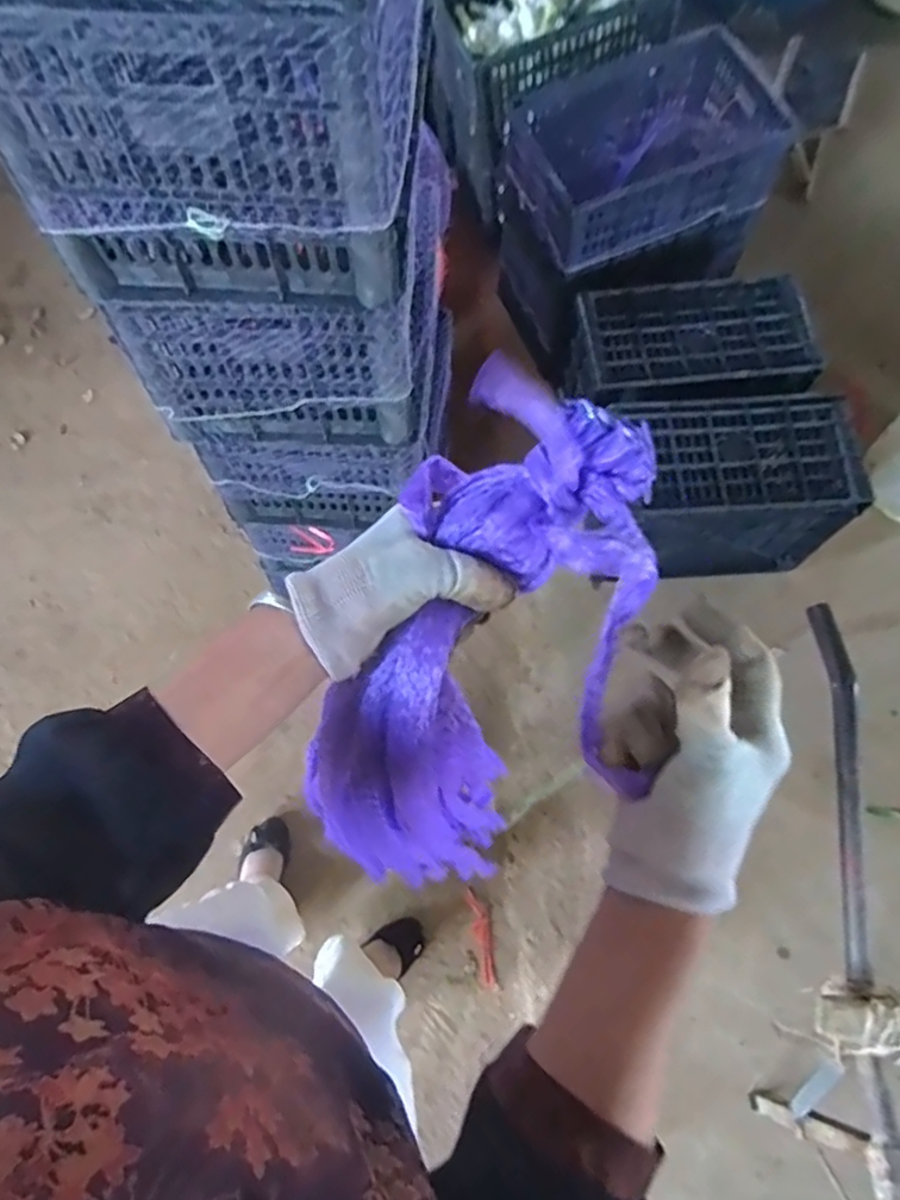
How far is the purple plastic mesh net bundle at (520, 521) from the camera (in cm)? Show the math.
Opposite edges: (594, 404), (415, 885)
Real size: about 32.0 cm
Apparent size = sqrt((594 - 415)^2 + (885 - 404)^2) = 513 px
Focal length: about 690 px
Distance = focal length * real size / apparent size = 690 * 32.0 / 513 = 43.0 cm
